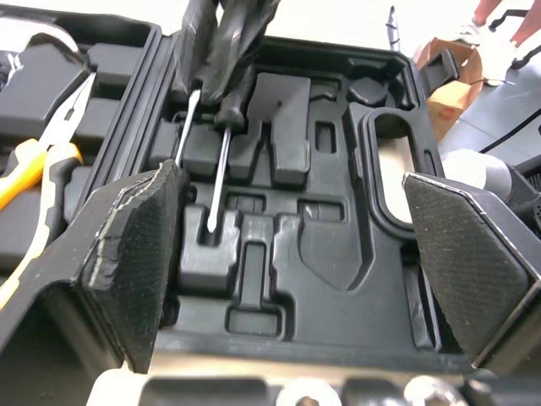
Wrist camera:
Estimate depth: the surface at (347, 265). Approx. 18.1 centimeters.
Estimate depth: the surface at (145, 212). Approx. 7.1 centimeters.
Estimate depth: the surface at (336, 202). Approx. 20.6 centimeters.
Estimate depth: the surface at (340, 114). Approx. 25.3 centimeters.
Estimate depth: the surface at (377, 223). Approx. 19.3 centimeters.
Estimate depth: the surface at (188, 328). Approx. 15.5 centimeters.
